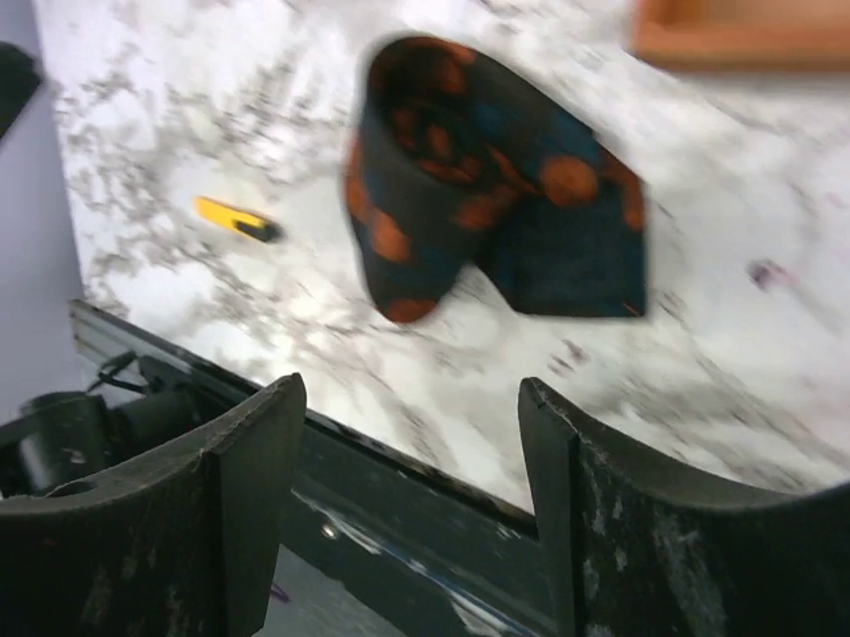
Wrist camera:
Query: Side offset from my fingertips to the tray at (x=680, y=33)? Answer in a sentence.
Result: The left/right gap between the gripper fingers and the tray at (x=680, y=33) measures 7 centimeters right.
Query: Are the gripper fingertips closer than 60 centimeters to the yellow cutter at (x=243, y=222)? Write 1 for yes and 0 for no.
Result: 1
Query: What's the camera's distance to the tray at (x=680, y=33)? Answer in a sentence.
Result: The image puts the tray at (x=680, y=33) at a depth of 14 centimeters.
